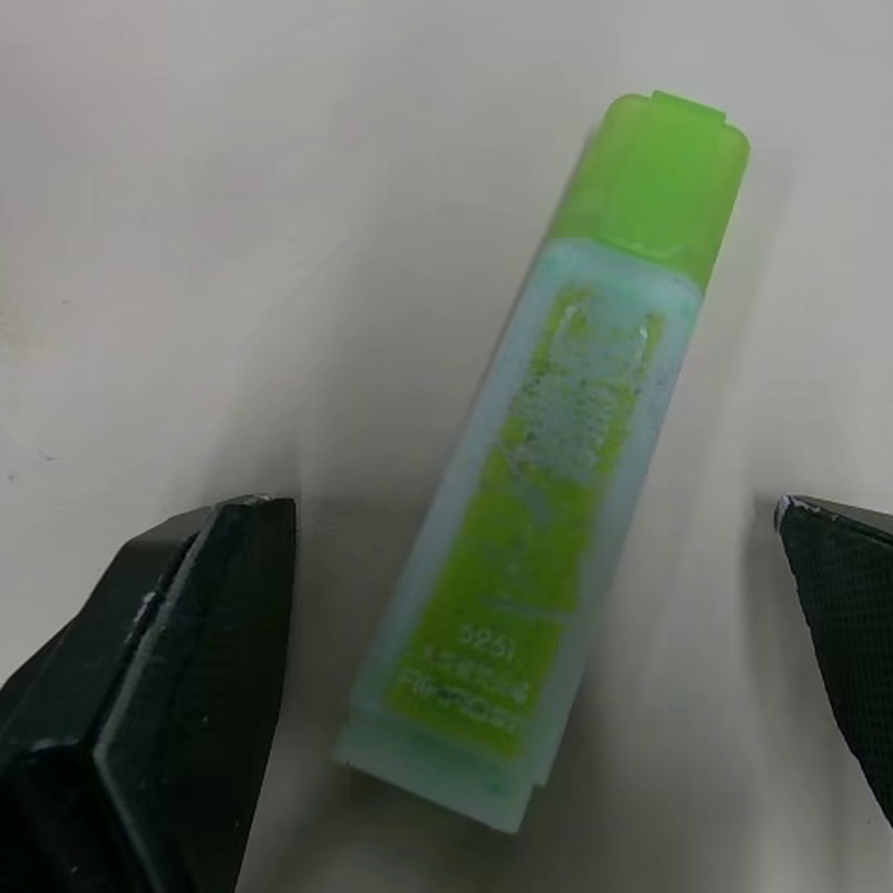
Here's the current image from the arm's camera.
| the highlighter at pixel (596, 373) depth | 9 centimetres. |
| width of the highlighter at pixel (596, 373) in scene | 2 centimetres. |
